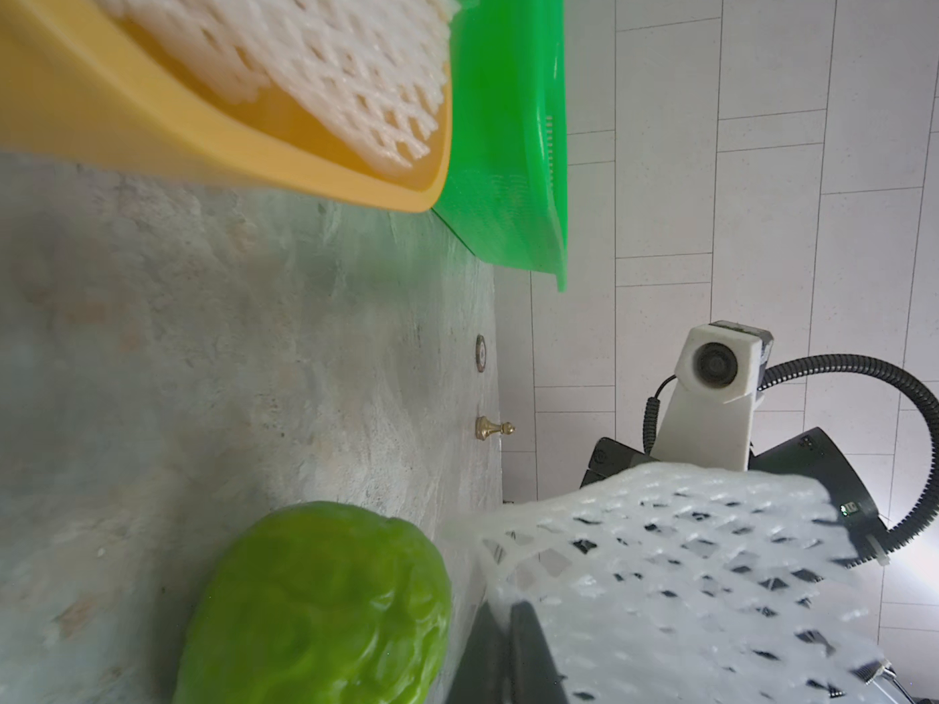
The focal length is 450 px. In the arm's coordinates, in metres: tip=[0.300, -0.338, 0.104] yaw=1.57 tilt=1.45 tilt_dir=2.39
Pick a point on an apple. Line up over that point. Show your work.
Apple: at (313, 619)
Where the gripper would land: (136, 604)
Gap right in the picture: about 0.007 m
Gap up in the picture: about -0.003 m
Picture right, in the arm's axes = (cos(yaw), sin(yaw)) = (cos(1.57), sin(1.57)) = (0.001, 1.000)
Picture up, in the arm's axes = (-sin(yaw), cos(yaw)) = (-1.000, 0.001)
Move = gap right * picture right + gap up * picture up = 0.007 * (0.001, 1.000) + (-0.003) * (-1.000, 0.001) = (0.003, 0.007) m
Target = tip + move = (0.300, -0.338) + (0.003, 0.007) = (0.303, -0.331) m
Length of the move = sqrt(0.003^2 + 0.007^2) = 0.008 m
Lined up before the move (within 0.02 m)? 0.008 < 0.02, so yes
